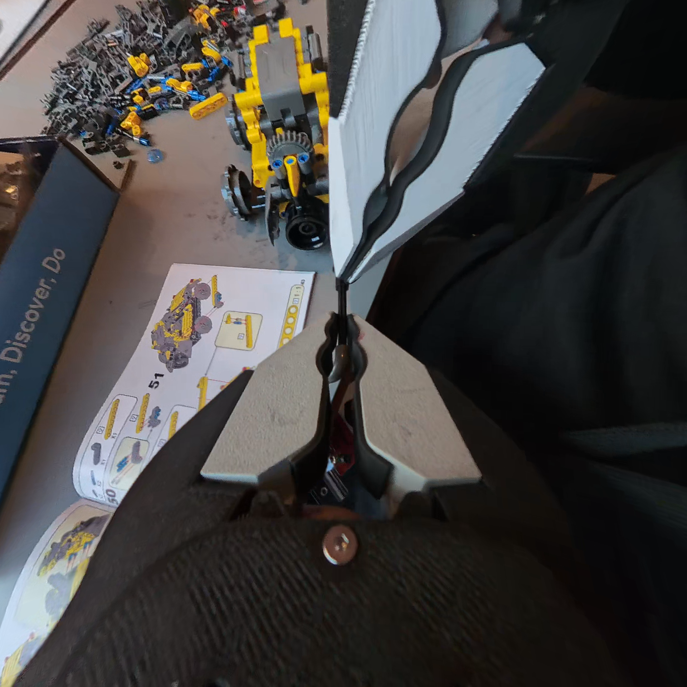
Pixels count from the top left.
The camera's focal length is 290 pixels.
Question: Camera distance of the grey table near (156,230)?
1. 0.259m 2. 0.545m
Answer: 1

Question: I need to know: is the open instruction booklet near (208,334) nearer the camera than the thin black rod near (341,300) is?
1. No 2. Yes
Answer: 1

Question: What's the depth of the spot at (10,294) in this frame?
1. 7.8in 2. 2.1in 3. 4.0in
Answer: 1

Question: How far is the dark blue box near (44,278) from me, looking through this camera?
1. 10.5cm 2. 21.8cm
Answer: 2

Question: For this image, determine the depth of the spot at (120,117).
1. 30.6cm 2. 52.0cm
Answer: 1

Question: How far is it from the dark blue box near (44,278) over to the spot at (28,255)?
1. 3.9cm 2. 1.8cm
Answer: 2

